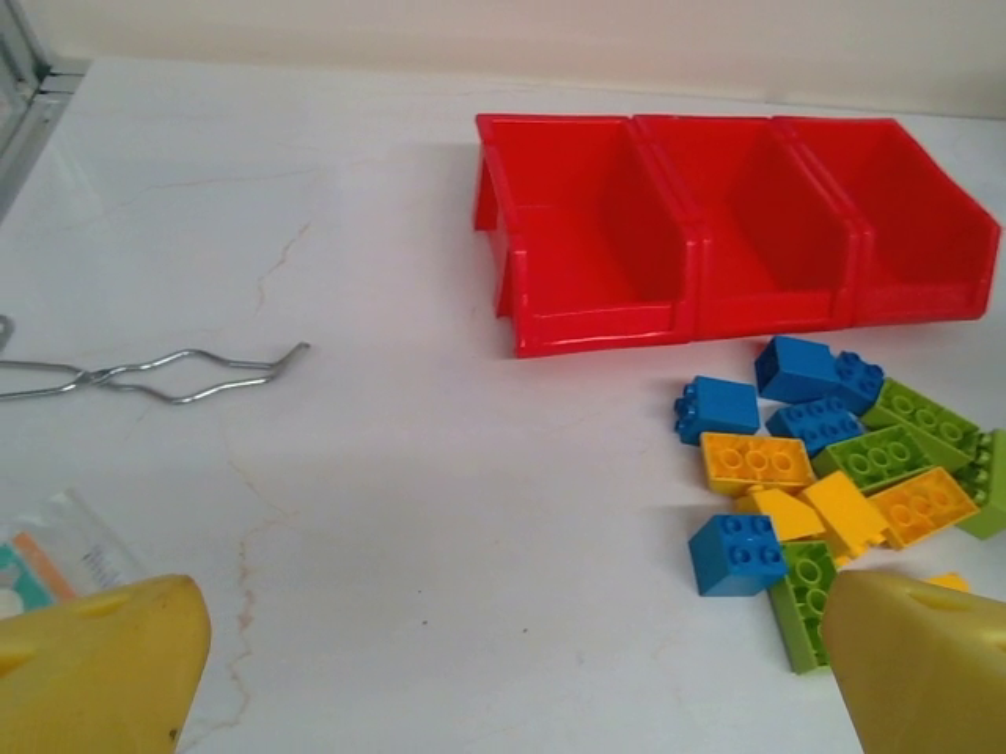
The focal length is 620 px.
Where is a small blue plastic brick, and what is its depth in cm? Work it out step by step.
Location: (739, 561)
Opposite edges: (694, 563), (778, 545)
Apparent size = sqrt((778 - 694)**2 + (563 - 545)**2) = 86 px
Physical size ~ 4.5 cm
Depth = focal length * physical size / apparent size = 620 * 4.5 / 86 = 32.4 cm
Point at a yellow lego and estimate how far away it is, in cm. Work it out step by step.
Location: (742, 462)
Opposite edges: (704, 462), (811, 470)
Apparent size = sqrt((811 - 704)**2 + (470 - 462)**2) = 107 px
Physical size ~ 6.5 cm
Depth = focal length * physical size / apparent size = 620 * 6.5 / 107 = 37.7 cm
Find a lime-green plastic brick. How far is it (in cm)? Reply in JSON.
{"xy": [945, 432], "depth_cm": 39.7}
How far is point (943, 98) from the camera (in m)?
0.73
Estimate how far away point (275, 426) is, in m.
0.36
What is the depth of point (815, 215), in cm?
44.3
